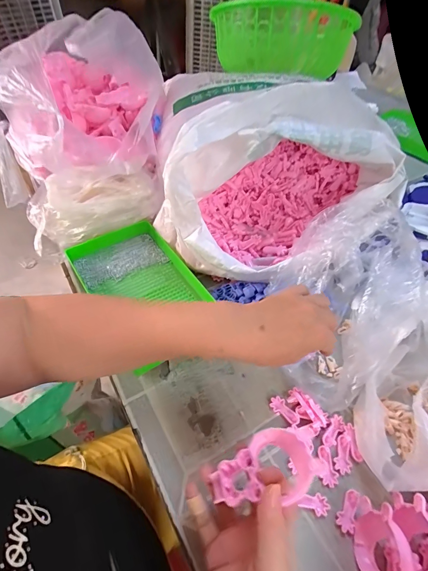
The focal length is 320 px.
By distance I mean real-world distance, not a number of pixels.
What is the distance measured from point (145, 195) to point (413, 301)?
16.62 inches

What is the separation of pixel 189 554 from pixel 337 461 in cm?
18.4

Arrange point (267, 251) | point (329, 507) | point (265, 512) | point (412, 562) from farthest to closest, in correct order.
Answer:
point (267, 251) → point (329, 507) → point (412, 562) → point (265, 512)

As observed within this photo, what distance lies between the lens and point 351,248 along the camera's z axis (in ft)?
1.377

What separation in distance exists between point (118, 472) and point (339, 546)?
0.296 metres

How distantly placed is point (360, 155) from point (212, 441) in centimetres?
44.3

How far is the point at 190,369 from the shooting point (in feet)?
1.402

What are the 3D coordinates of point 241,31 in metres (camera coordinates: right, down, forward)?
(0.056, -0.529, 0.656)

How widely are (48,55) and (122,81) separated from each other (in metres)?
0.134

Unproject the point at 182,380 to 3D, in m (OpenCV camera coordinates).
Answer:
(-0.041, 0.125, 0.417)

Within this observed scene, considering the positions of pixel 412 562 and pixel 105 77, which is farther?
pixel 105 77

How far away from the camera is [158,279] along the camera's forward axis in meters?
0.511

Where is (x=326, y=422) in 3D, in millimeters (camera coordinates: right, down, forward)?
(137, 167, 384)

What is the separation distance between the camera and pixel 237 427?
15.04 inches

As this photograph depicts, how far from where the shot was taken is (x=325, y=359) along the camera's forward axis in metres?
0.438

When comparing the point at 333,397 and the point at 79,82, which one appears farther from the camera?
the point at 79,82

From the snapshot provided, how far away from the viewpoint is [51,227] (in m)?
0.527

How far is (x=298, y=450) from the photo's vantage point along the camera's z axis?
0.283 m

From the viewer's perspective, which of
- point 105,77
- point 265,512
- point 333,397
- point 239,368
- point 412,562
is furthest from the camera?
point 105,77

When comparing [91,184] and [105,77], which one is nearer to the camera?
[91,184]

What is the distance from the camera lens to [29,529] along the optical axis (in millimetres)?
179

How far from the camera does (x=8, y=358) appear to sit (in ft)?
0.916

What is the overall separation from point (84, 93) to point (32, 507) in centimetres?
75.4
